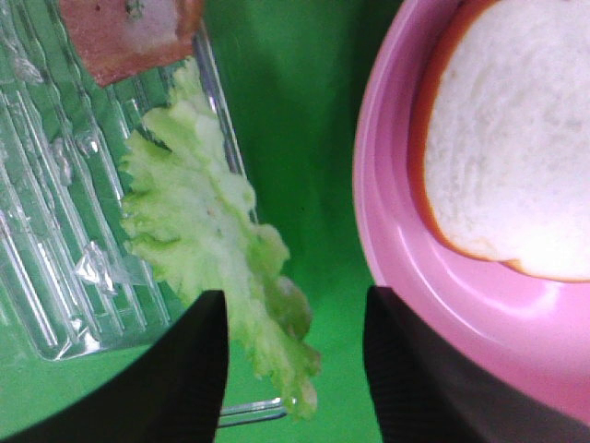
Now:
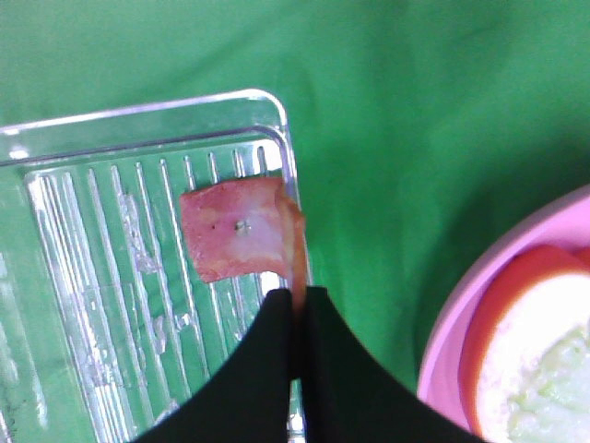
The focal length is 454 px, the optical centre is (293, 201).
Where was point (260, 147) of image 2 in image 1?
out of view
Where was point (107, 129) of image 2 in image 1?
out of view
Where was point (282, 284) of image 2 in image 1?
[194, 80]
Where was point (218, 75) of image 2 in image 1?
out of view
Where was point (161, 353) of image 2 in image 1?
[68, 185]
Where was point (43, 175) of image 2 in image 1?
out of view
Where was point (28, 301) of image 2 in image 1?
out of view
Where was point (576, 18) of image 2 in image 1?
out of view
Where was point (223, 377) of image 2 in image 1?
on the gripper
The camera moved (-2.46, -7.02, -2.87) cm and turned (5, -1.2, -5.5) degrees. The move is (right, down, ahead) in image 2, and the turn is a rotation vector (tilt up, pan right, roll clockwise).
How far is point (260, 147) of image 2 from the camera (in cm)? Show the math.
Match in image 1: out of view, so can't triangulate
Depth by eye ≈ 19.0 cm
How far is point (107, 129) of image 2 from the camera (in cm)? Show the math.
Match in image 1: out of view, so can't triangulate
Depth by eye ≈ 19.6 cm
